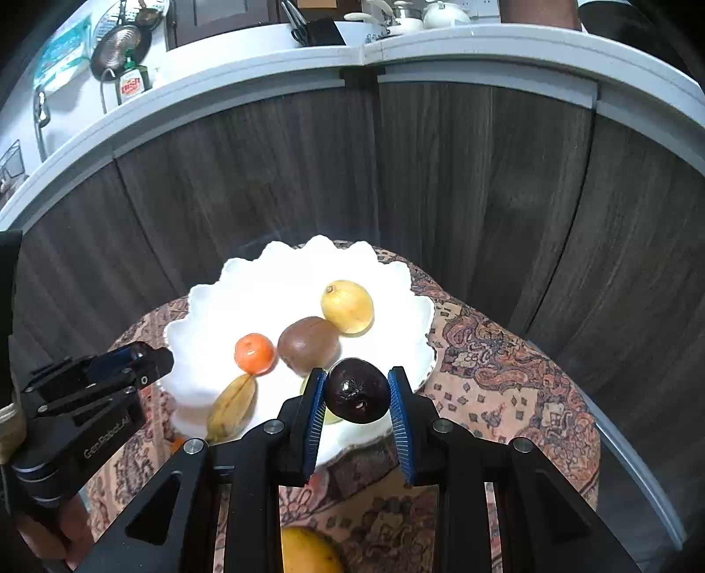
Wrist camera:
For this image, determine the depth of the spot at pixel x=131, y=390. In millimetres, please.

93 mm

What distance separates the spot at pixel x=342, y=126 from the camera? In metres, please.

0.413 m

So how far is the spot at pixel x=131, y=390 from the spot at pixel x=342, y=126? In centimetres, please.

48.8 cm

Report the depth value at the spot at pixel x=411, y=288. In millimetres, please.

364 mm

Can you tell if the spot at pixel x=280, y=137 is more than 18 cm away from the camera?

Yes

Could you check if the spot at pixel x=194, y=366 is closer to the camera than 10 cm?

No

